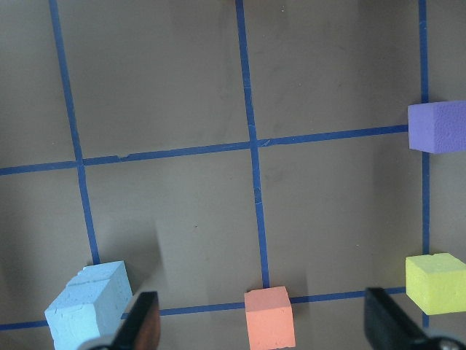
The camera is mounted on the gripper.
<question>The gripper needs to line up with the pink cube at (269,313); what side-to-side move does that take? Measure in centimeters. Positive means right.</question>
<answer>+3.3</answer>
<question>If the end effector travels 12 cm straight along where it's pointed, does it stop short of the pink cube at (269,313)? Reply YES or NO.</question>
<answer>YES</answer>
